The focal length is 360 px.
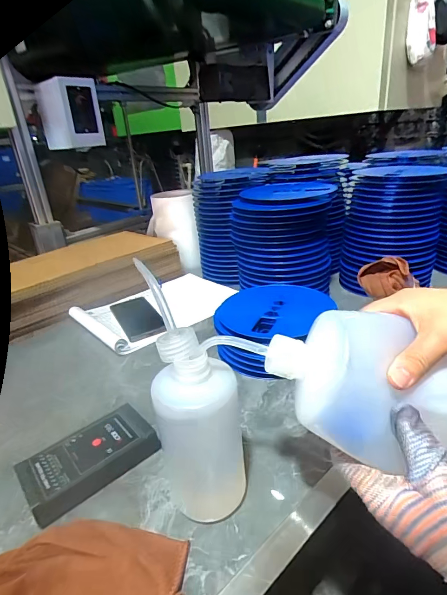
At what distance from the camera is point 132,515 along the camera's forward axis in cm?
33.7

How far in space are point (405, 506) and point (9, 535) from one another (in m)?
0.34

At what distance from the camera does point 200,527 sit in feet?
1.04

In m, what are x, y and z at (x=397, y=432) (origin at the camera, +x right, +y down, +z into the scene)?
(0.124, 0.097, 0.255)

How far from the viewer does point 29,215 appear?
37.81 inches

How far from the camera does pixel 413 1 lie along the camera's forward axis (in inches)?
75.08

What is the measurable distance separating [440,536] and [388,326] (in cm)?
14.4

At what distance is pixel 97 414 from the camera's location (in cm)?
47.0

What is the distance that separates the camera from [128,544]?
30.1 cm

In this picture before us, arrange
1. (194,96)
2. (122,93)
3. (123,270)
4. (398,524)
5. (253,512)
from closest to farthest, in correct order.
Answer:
1. (398,524)
2. (253,512)
3. (123,270)
4. (122,93)
5. (194,96)

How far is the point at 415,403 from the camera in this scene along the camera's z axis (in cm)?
27.5

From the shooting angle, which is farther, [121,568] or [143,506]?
[143,506]

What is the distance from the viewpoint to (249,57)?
105.6cm

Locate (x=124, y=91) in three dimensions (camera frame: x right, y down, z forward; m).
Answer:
(-0.299, -0.624, 1.082)

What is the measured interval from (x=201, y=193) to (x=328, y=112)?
6.128 feet

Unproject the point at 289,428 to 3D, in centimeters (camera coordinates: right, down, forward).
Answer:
(7.7, 15.2, 41.3)

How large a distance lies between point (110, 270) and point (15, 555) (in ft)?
1.77

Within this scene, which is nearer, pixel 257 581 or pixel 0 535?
pixel 257 581

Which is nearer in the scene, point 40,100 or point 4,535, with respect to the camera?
point 4,535

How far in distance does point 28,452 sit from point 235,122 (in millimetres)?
2697

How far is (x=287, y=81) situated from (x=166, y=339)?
1.07m

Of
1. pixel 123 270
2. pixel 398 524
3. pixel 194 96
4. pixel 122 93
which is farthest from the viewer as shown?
pixel 194 96

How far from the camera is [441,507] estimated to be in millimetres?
219
